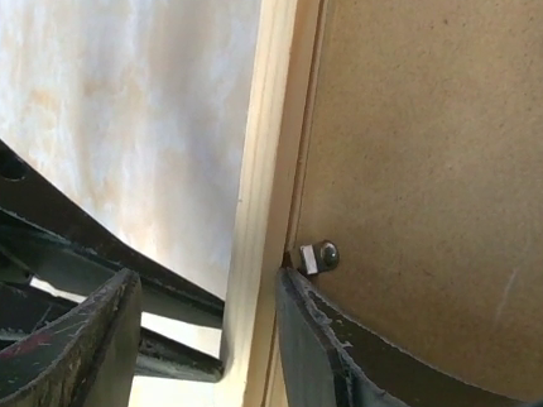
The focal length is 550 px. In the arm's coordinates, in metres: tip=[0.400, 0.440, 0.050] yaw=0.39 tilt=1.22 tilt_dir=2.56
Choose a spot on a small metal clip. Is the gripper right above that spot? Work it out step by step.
Small metal clip: pixel (316, 258)
Where the gripper would land: (268, 275)
Gap right in the image ≈ 0.021 m
Gap up in the image ≈ 0.006 m
Image right, in the arm's axes = (cos(yaw), sin(yaw)) = (cos(0.39), sin(0.39)) = (0.925, 0.380)
Image up, in the arm's axes = (-sin(yaw), cos(yaw)) = (-0.380, 0.925)
Move = gap right * image right + gap up * image up = 0.021 * (0.925, 0.380) + 0.006 * (-0.380, 0.925) = (0.017, 0.014) m
New position = tip + move = (0.400, 0.440) + (0.017, 0.014) = (0.417, 0.454) m
Length of the move = sqrt(0.017^2 + 0.014^2) = 0.022 m
Lined up (within 0.02 m)? 0.022 >= 0.02, so no
